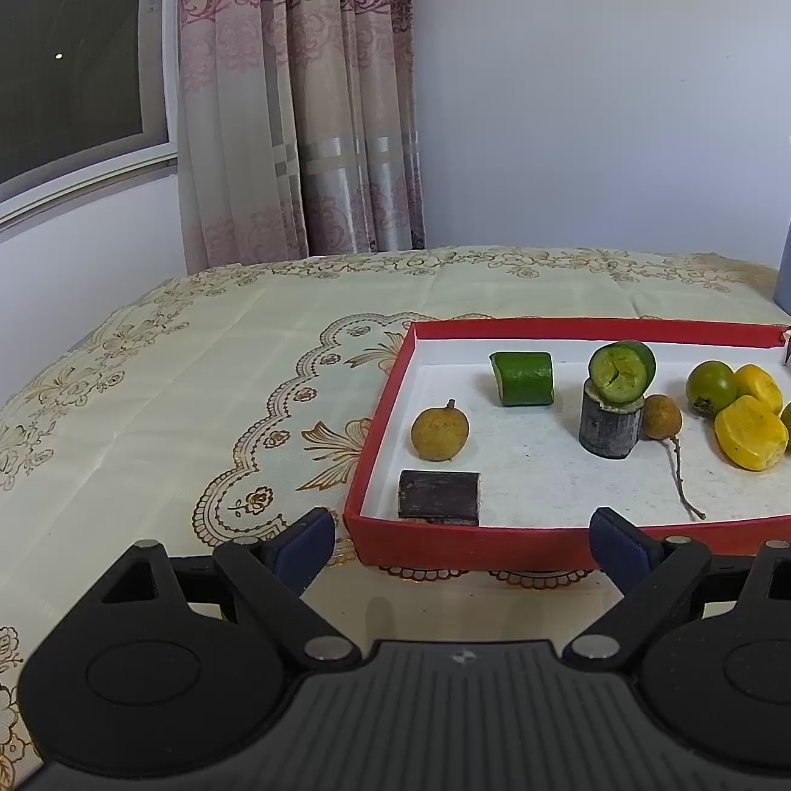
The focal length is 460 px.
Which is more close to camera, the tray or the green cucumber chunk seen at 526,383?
The tray

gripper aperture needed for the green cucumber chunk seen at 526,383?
1.3 inches

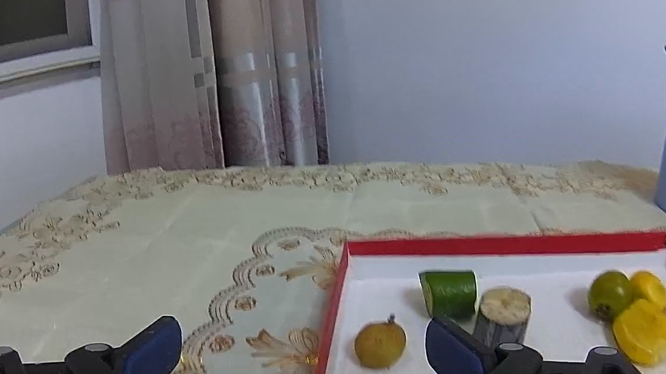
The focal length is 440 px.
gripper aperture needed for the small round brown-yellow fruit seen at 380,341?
1.2 inches

